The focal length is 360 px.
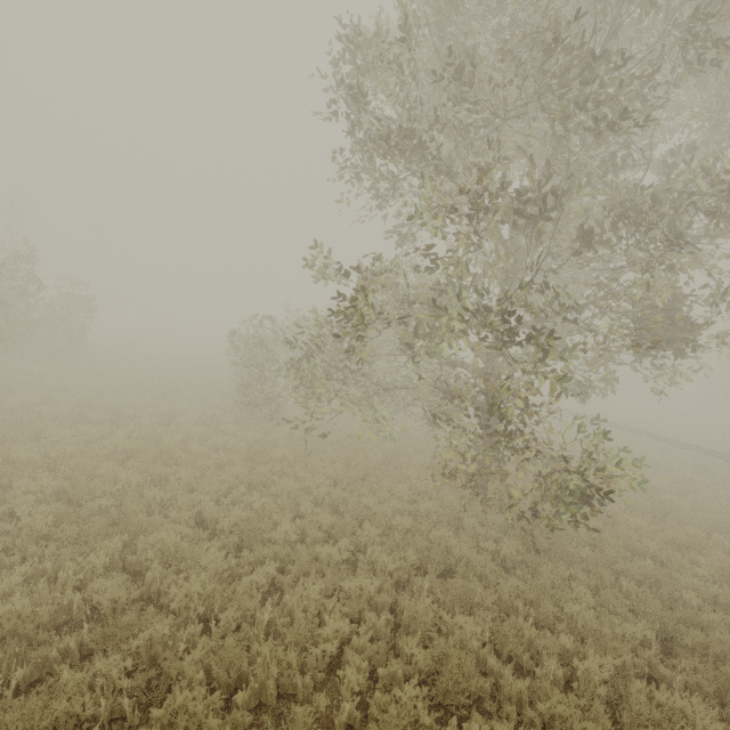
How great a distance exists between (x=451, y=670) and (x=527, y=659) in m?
1.63

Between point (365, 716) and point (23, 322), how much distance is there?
19491mm

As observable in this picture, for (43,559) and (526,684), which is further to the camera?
(43,559)

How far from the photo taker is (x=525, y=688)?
4742mm

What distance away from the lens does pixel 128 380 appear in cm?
1841

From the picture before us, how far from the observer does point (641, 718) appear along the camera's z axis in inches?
179

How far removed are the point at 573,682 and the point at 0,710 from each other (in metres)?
7.21

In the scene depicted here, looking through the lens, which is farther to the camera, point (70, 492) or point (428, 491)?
point (428, 491)

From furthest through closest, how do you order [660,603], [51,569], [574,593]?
[660,603], [574,593], [51,569]

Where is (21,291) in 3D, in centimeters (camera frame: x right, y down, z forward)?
(-1455, -311, 1544)

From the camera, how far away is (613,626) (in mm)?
6250

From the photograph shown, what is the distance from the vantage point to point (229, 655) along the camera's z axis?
180 inches

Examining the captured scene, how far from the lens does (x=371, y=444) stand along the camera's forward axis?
14.8 meters

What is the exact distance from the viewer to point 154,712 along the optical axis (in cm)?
366

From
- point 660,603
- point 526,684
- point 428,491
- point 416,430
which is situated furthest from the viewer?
point 416,430

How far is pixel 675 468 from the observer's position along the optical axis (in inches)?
717

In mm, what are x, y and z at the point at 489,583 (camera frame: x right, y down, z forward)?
(2402, 4201, 7020)

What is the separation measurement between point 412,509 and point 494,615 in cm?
361

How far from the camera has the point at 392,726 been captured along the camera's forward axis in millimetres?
4227

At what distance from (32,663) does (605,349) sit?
28.2 feet

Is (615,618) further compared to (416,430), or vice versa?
(416,430)

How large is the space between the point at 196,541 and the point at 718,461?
2661cm

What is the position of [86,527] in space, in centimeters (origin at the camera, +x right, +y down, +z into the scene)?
(-489, 285, 640)
